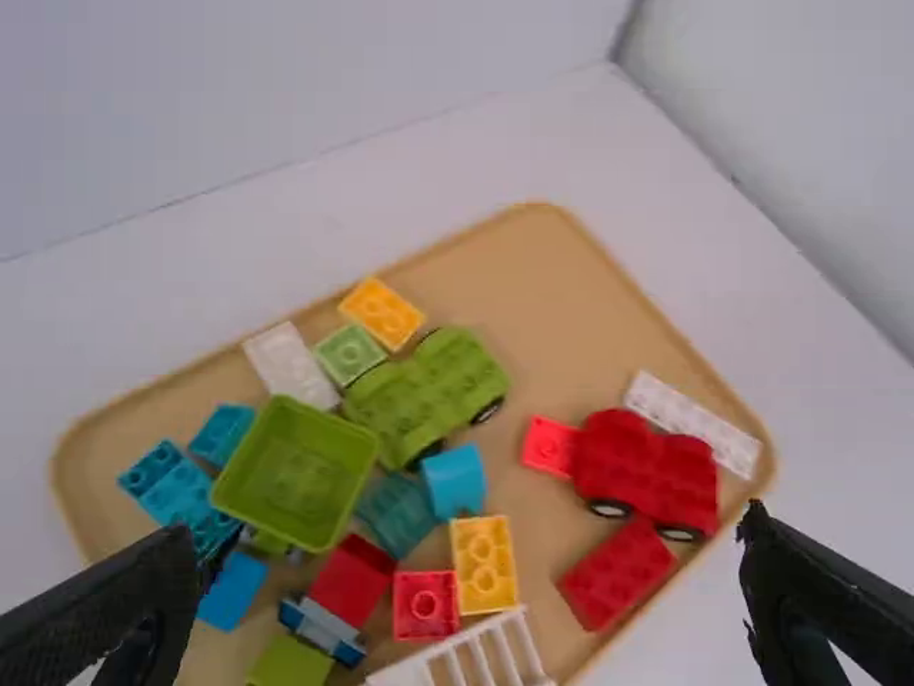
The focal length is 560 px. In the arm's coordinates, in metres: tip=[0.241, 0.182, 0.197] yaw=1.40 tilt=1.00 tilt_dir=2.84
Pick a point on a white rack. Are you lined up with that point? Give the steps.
White rack: at (463, 660)
Going straight down, the gripper lands at: (386, 634)
Gap right in the picture ≈ 0.039 m
Gap up in the picture ≈ -0.012 m
Picture right, in the arm's axes = (cos(yaw), sin(yaw)) = (cos(1.40), sin(1.40)) = (0.170, 0.985)
Picture up, in the arm's axes = (-sin(yaw), cos(yaw)) = (-0.985, 0.170)
Move = gap right · picture right + gap up · picture up = 0.039 · (0.170, 0.985) + (-0.012) · (-0.985, 0.170) = (0.018, 0.036) m
Goal = tip + move = (0.241, 0.182) + (0.018, 0.036) = (0.259, 0.218) m
Length of the move = √(0.018² + 0.036²) = 0.040 m
Lined up (within 0.02 m)? 0.040 ≥ 0.02, so no
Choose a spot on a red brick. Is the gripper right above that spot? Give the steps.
Red brick: at (424, 605)
Going straight down, the gripper lands at: (386, 634)
Gap right in the picture ≈ 0.018 m
Gap up in the picture ≈ 0.013 m
Picture right, in the arm's axes = (cos(yaw), sin(yaw)) = (cos(1.40), sin(1.40)) = (0.170, 0.985)
Picture up, in the arm's axes = (-sin(yaw), cos(yaw)) = (-0.985, 0.170)
Move = gap right · picture right + gap up · picture up = 0.018 · (0.170, 0.985) + 0.013 · (-0.985, 0.170) = (-0.010, 0.020) m
Goal = tip + move = (0.241, 0.182) + (-0.010, 0.020) = (0.231, 0.202) m
Length of the move = √((-0.010)² + 0.020²) = 0.022 m
Lined up (within 0.02 m)? 0.022 ≥ 0.02, so no
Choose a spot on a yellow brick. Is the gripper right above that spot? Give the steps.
Yellow brick: at (484, 565)
Going straight down, the gripper lands at: (386, 634)
Gap right in the picture ≈ 0.049 m
Gap up in the picture ≈ 0.033 m
Picture right, in the arm's axes = (cos(yaw), sin(yaw)) = (cos(1.40), sin(1.40)) = (0.170, 0.985)
Picture up, in the arm's axes = (-sin(yaw), cos(yaw)) = (-0.985, 0.170)
Move = gap right · picture right + gap up · picture up = 0.049 · (0.170, 0.985) + 0.033 · (-0.985, 0.170) = (-0.024, 0.054) m
Goal = tip + move = (0.241, 0.182) + (-0.024, 0.054) = (0.217, 0.236) m
Length of the move = √((-0.024)² + 0.054²) = 0.059 m
Lined up (within 0.02 m)? 0.059 ≥ 0.02, so no
